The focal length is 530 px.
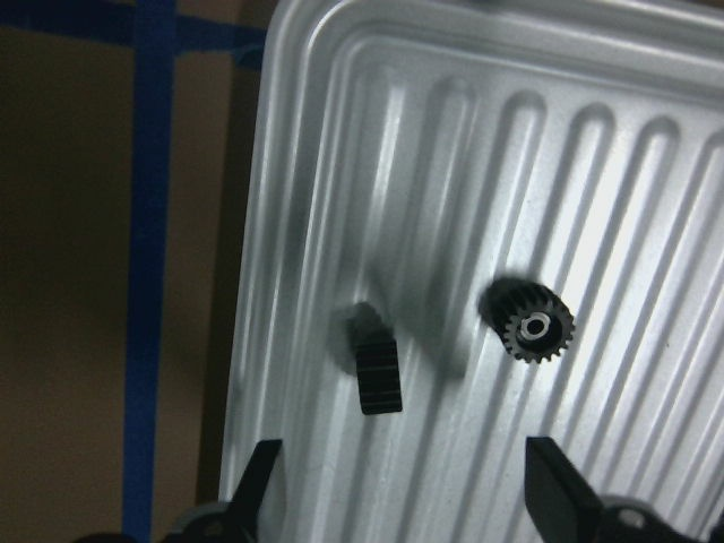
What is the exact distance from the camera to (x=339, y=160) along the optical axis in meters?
0.144

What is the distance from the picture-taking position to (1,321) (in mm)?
155

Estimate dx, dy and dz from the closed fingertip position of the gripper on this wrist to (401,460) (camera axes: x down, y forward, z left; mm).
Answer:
(7, 19, -1)

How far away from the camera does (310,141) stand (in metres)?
0.141

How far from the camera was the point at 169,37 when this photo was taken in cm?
13.3

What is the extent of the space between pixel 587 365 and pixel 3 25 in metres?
0.191

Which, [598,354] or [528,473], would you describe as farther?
[598,354]

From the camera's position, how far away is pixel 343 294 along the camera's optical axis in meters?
0.157

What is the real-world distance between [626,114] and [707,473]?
5.35 inches

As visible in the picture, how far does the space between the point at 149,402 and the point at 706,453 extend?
0.634 feet

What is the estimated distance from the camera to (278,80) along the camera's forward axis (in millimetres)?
132

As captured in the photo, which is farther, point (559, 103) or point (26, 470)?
point (26, 470)

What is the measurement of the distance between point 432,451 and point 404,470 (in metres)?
0.012

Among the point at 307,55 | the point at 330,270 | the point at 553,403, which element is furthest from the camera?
the point at 553,403

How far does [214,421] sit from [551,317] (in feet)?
0.362

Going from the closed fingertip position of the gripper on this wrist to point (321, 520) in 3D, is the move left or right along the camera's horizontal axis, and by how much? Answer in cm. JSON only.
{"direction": "left", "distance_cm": 2.7}

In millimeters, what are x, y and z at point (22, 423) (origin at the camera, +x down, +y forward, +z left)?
(49, 167, 109)

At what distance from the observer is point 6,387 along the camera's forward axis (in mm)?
162

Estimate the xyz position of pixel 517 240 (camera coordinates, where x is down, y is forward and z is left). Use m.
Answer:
(-0.009, 0.155, -0.045)

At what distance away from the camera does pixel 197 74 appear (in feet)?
0.447

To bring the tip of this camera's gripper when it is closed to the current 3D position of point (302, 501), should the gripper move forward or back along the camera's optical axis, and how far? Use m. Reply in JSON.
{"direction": "forward", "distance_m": 0.022}

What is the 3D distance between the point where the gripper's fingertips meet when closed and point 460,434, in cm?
2.7

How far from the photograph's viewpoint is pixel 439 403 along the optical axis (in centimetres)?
17.2

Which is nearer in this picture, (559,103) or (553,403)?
(559,103)

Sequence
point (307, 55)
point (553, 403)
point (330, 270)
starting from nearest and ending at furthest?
point (307, 55) < point (330, 270) < point (553, 403)

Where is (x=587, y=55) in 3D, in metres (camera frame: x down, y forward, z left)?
(-0.057, 0.140, -0.059)

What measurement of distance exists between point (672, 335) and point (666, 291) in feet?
0.053
